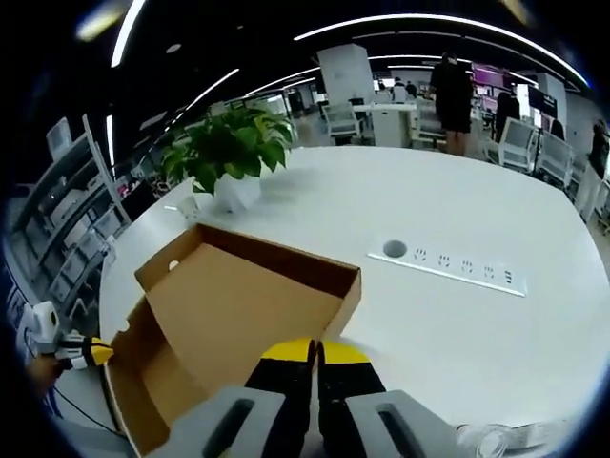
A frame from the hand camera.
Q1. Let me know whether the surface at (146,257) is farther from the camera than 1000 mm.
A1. no

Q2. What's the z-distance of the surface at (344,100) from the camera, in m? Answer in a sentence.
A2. The estimated depth of the surface at (344,100) from the camera is 4.134 m.

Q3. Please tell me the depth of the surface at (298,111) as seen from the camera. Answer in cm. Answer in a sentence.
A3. Looking through the camera, the surface at (298,111) is about 489.7 cm away.

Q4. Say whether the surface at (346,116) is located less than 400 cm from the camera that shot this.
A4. yes

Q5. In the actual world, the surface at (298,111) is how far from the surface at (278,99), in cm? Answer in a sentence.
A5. Taking depth into account, the surface at (298,111) and the surface at (278,99) are 72.4 cm apart.

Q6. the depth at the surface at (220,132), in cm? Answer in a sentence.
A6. From where the picture was taken, the surface at (220,132) is about 39.7 cm away.

